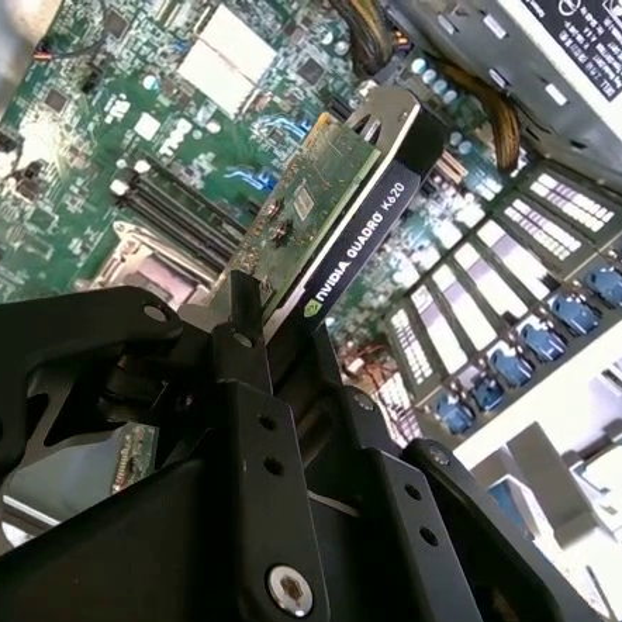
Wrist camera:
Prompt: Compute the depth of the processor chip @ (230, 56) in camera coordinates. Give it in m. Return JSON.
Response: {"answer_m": 0.323}

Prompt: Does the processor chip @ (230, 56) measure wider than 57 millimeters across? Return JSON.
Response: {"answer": false}

